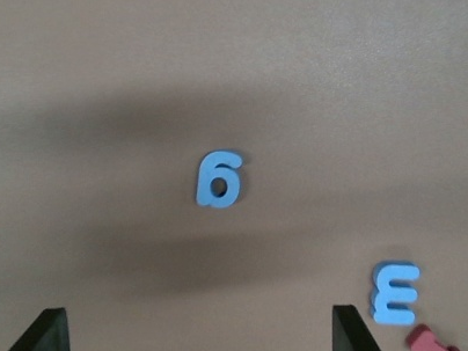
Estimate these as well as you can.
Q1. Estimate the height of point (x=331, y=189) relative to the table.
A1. 0.0 centimetres

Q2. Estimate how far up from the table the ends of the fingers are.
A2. 10.7 centimetres

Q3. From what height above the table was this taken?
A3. 26.1 centimetres

